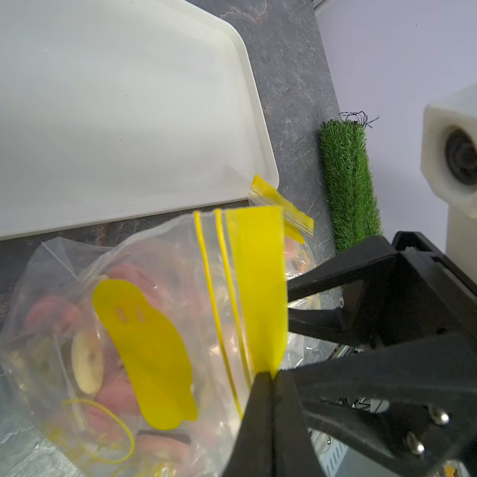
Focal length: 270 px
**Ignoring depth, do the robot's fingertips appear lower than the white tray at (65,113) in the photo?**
Yes.

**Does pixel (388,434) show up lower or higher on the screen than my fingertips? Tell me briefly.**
In the image, pixel (388,434) appears lower than the fingertips.

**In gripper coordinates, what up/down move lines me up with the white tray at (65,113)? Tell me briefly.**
Go 7 cm up.

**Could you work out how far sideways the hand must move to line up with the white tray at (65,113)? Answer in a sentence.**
To be in line with the white tray at (65,113), the fingertips should slide 16 cm to the left.

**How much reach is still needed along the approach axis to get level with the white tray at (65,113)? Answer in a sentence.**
For the fingertips to be even with the white tray at (65,113), the arm must advance 18 cm.

